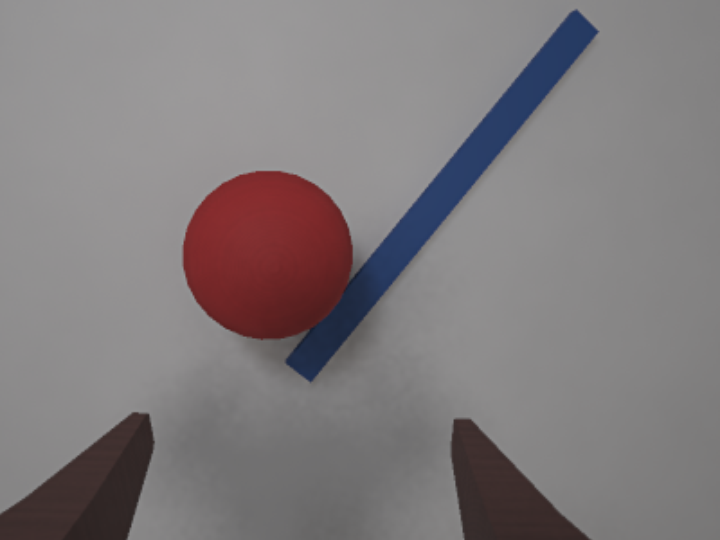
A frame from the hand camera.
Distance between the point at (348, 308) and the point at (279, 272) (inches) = 3.1
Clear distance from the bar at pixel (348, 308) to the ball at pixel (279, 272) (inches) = 0.7
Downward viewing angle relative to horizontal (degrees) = 75
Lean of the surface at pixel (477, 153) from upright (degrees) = 90
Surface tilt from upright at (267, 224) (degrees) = 64
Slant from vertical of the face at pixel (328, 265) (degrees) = 52
